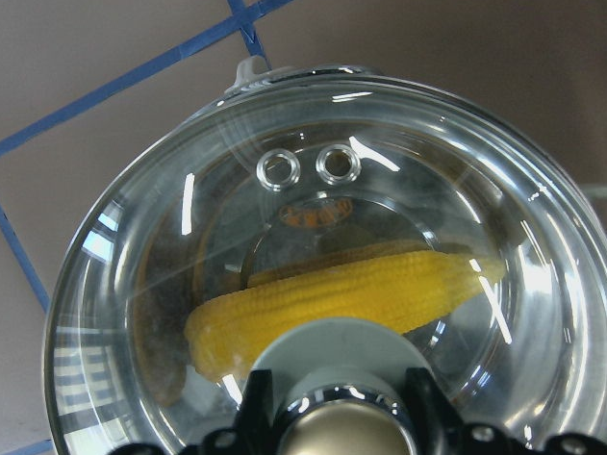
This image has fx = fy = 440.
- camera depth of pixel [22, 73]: 33.0 centimetres
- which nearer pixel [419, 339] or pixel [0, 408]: Pixel [419, 339]
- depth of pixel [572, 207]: 17.4 centimetres
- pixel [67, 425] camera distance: 19.6 centimetres
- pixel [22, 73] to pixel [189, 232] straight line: 21.7 centimetres
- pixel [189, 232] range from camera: 22.7 centimetres
